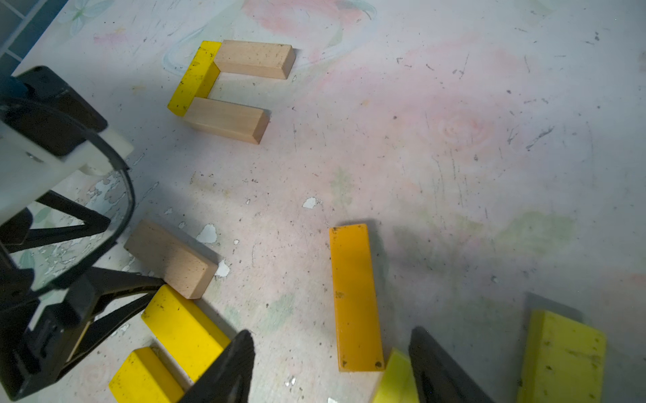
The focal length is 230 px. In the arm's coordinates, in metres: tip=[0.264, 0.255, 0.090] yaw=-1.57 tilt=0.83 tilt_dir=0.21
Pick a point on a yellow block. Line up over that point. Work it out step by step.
Yellow block: pixel (360, 349)
Going straight down, the gripper lands at: (346, 321)
Offset right in the picture ≈ 0.009 m
Offset up in the picture ≈ -0.015 m
Picture right, in the arm's axes = (cos(yaw), sin(yaw)) = (cos(-1.57), sin(-1.57)) = (0.001, -1.000)
Picture up, in the arm's axes = (-sin(yaw), cos(yaw)) = (1.000, 0.001)
Move = offset right × picture right + offset up × picture up = 0.009 × (0.001, -1.000) + (-0.015) × (1.000, 0.001) = (-0.015, -0.009) m
Goal = tip + move = (0.264, 0.255) + (-0.015, -0.009) = (0.249, 0.246) m
Length of the move = √((-0.015)² + (-0.009)²) = 0.017 m
Lined up to begin with (within 0.02 m)? 0.017 < 0.02, so yes
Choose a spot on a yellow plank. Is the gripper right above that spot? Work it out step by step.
Yellow plank: pixel (191, 338)
Going straight down, the gripper lands at: (346, 321)
Offset right in the picture ≈ -0.118 m
Offset up in the picture ≈ -0.014 m
Picture right, in the arm's axes = (cos(yaw), sin(yaw)) = (cos(-1.57), sin(-1.57)) = (0.001, -1.000)
Picture up, in the arm's axes = (-sin(yaw), cos(yaw)) = (1.000, 0.001)
Move = offset right × picture right + offset up × picture up = -0.118 × (0.001, -1.000) + (-0.014) × (1.000, 0.001) = (-0.014, 0.118) m
Goal = tip + move = (0.264, 0.255) + (-0.014, 0.118) = (0.250, 0.373) m
Length of the move = √((-0.014)² + 0.118²) = 0.119 m
Lined up (within 0.02 m)? 0.119 ≥ 0.02, so no
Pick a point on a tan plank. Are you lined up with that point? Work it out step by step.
Tan plank: pixel (259, 59)
Going straight down, the gripper lands at: (346, 321)
Offset right in the picture ≈ -0.089 m
Offset up in the picture ≈ 0.239 m
Picture right, in the arm's axes = (cos(yaw), sin(yaw)) = (cos(-1.57), sin(-1.57)) = (0.001, -1.000)
Picture up, in the arm's axes = (-sin(yaw), cos(yaw)) = (1.000, 0.001)
Move = offset right × picture right + offset up × picture up = -0.089 × (0.001, -1.000) + 0.239 × (1.000, 0.001) = (0.239, 0.089) m
Goal = tip + move = (0.264, 0.255) + (0.239, 0.089) = (0.503, 0.344) m
Length of the move = √(0.239² + 0.089²) = 0.255 m
Lined up (within 0.02 m)? 0.255 ≥ 0.02, so no
